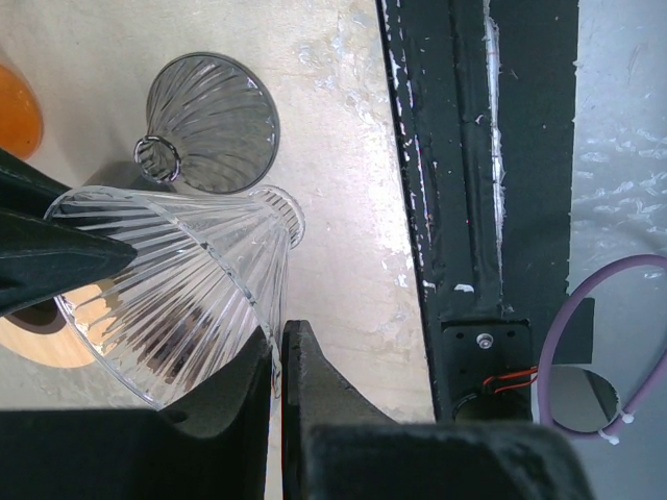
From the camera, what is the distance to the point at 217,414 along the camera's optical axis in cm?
7.7

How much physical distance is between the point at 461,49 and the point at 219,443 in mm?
293

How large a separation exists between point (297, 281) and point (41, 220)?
28.1cm

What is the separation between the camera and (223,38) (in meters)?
0.313

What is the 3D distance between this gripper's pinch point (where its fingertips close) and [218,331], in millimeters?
44

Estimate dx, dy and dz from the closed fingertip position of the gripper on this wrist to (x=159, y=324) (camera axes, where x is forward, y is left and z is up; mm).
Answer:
(28, 54, -3)

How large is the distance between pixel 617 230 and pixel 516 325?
0.339ft

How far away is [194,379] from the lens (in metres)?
0.172

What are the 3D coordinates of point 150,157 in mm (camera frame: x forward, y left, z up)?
(275, 115, 58)

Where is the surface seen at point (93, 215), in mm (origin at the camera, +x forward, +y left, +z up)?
(146, 81, 12)

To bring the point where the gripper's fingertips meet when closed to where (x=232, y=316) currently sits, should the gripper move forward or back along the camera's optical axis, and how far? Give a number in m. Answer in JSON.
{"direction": "forward", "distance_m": 0.030}

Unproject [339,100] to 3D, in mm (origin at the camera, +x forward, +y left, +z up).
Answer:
(320, -4, 106)

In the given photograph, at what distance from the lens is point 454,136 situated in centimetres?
31.5

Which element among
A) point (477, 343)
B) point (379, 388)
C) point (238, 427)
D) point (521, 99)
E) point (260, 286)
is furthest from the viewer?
point (379, 388)

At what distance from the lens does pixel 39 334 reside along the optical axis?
0.927ft

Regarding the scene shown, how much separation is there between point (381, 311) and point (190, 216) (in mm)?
280

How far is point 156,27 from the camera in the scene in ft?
1.038

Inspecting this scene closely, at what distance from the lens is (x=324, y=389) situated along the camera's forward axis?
0.092 metres

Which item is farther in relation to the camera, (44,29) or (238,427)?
(44,29)

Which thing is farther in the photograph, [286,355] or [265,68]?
[265,68]

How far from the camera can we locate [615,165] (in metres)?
0.304

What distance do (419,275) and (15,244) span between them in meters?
0.305

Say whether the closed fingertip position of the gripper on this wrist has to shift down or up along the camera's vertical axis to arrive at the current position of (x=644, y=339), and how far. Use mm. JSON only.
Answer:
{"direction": "down", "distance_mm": 44}

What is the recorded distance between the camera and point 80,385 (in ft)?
1.744

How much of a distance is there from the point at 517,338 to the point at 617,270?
93mm

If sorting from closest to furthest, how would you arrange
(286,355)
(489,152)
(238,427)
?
(238,427), (286,355), (489,152)

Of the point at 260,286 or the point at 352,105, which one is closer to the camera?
the point at 260,286
